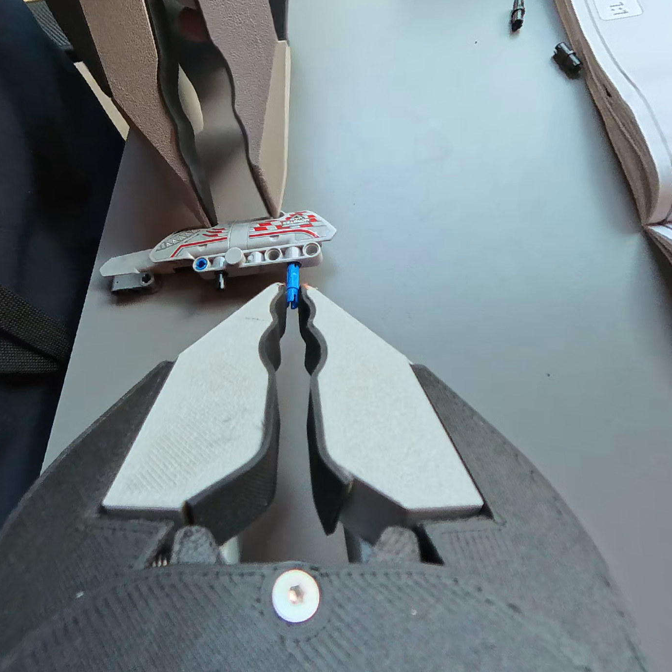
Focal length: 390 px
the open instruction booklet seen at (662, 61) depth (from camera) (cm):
17.5
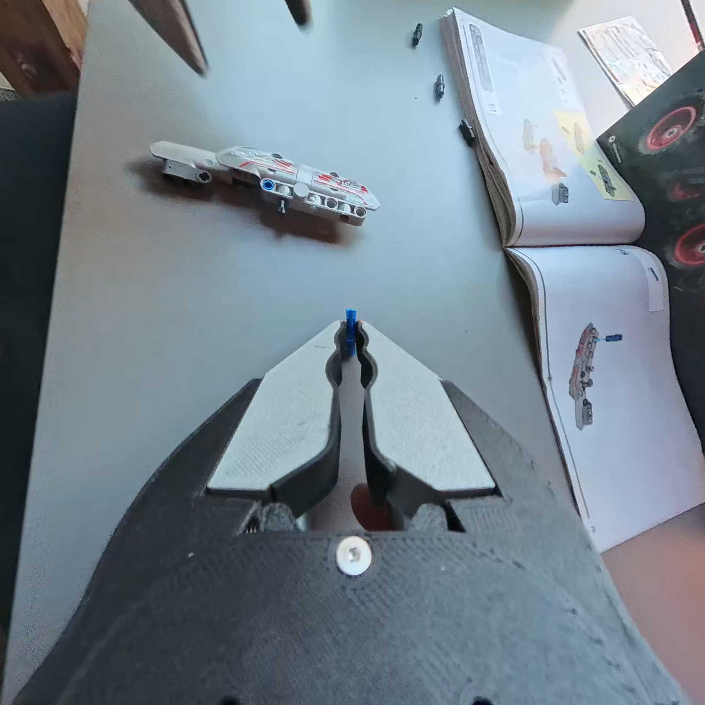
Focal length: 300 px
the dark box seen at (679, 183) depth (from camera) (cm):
20.7
